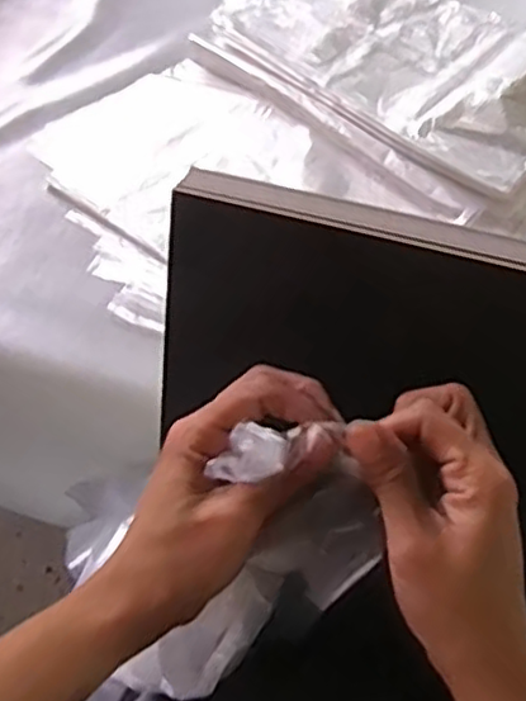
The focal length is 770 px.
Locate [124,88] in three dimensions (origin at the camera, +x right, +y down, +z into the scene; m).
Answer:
(-0.127, -0.240, 0.686)

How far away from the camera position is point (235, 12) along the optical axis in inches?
27.85

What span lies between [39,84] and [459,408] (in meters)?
0.521

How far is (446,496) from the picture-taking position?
12.77 inches

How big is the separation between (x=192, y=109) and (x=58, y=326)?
24.5 cm

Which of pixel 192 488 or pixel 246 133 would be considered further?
pixel 246 133

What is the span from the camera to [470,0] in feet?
2.540

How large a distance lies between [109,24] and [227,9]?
0.396 ft

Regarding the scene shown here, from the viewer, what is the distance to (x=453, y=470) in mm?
324

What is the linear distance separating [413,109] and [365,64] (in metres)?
0.075

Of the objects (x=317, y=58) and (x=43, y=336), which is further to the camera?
(x=317, y=58)

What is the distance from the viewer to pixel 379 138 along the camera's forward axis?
627 mm

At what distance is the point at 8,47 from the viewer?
2.323ft

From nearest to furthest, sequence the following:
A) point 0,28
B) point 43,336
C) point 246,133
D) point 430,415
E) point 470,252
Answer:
point 430,415 < point 470,252 < point 43,336 < point 246,133 < point 0,28

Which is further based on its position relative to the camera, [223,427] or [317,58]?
[317,58]

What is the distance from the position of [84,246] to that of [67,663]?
31.4 cm

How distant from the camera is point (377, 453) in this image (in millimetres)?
322

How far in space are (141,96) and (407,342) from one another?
0.371 meters

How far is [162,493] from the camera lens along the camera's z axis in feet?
1.116

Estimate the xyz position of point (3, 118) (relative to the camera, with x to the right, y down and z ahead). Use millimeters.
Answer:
(-226, -202, 660)

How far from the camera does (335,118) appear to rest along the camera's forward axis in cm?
64.0

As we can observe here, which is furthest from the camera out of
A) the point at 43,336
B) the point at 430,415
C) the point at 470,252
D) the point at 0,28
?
the point at 0,28

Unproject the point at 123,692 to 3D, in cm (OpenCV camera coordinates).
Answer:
(-7.8, 19.0, 47.5)
